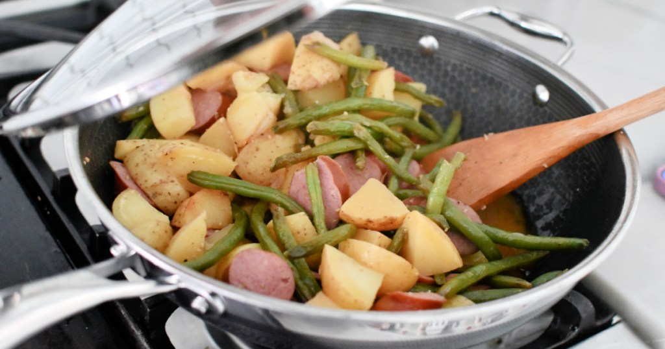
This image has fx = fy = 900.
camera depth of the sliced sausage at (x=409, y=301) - 43.7 cm.
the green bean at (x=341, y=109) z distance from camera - 54.9 cm.
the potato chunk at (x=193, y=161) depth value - 49.9 cm.
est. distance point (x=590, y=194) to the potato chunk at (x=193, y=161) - 23.9 cm.
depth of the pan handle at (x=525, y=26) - 58.5 cm.
